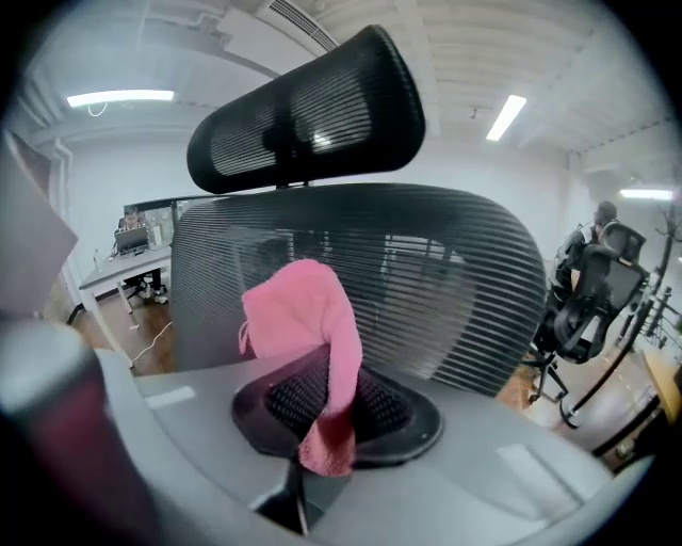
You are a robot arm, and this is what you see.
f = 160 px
**For this image, is pixel (408,202) less than 5 centimeters away from the camera?
[A] No
[B] Yes**
A

**which of pixel (329,328) and pixel (242,170) does the camera see from farther away
[A] pixel (242,170)
[B] pixel (329,328)**
A

**Please report the distance between the lens and pixel (281,367).
[A] 6.8 centimeters
[B] 11.4 centimeters**
A

**So how far away from us is pixel (246,133) in this picture?
[A] 17.0 centimeters
[B] 11.3 centimeters**
A

**How far apart are pixel (246,133) and pixel (327,360) in real space, point to point?
[A] 15.5 centimeters
[B] 29.3 centimeters**
B

